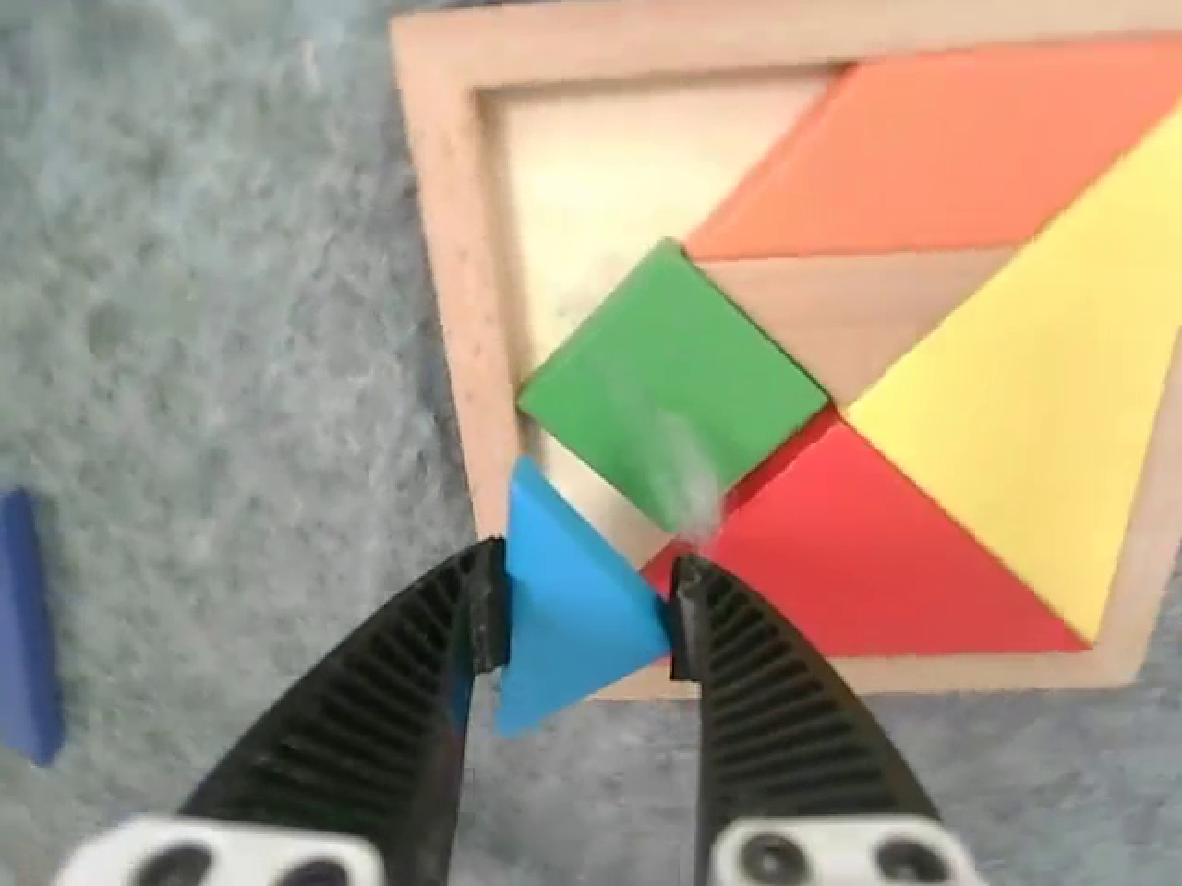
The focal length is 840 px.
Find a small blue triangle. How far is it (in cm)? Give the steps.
Pixel: (564, 619)
Opposite edges: (511, 596), (660, 599)
Size in pixels = √((660 - 511)² + (599 - 596)²) = 149 px
Real size ≈ 2.3 cm
Distance = focal length · real size / size in pixels = 840 · 2.3 / 149 = 13.0 cm
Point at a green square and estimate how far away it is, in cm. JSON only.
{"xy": [669, 388], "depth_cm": 13.6}
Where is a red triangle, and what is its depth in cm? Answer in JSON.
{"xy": [868, 563], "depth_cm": 15.2}
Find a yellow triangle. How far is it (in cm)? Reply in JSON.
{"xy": [1053, 408], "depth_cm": 13.7}
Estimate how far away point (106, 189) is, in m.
0.131
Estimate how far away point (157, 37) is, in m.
0.121
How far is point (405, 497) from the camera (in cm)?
15.6
